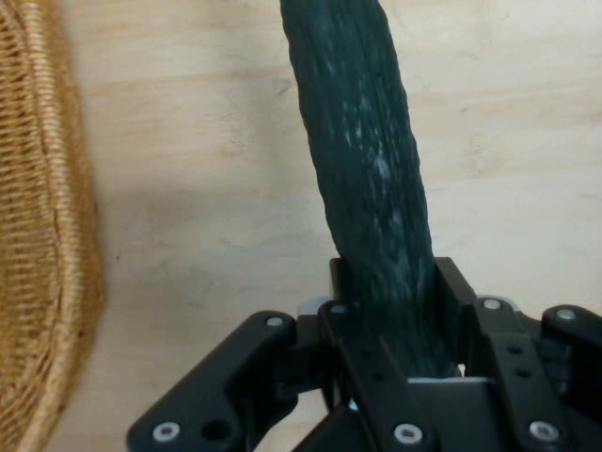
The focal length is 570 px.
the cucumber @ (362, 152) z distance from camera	170 millimeters
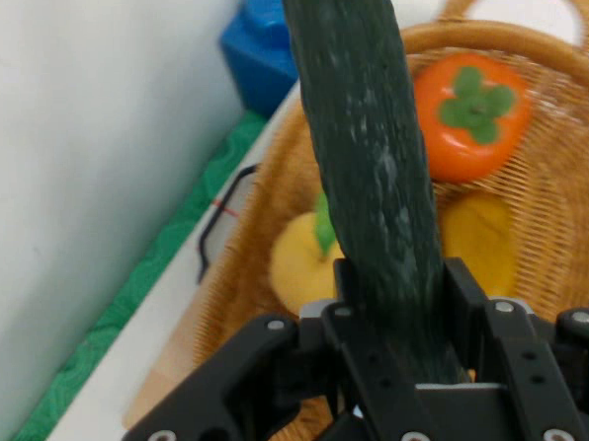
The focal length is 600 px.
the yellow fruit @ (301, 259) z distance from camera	375 millimeters
